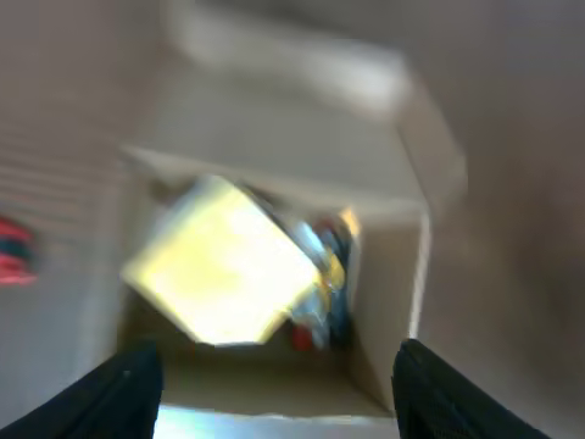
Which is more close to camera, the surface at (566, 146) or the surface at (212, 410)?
surface at (212, 410)

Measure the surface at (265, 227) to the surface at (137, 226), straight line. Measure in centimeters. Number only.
12.9

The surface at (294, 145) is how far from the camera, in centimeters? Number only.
27.6

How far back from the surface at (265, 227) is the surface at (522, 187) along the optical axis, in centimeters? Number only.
16.3

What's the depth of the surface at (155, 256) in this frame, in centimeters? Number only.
22.4

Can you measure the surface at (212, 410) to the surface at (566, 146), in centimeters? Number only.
42.6

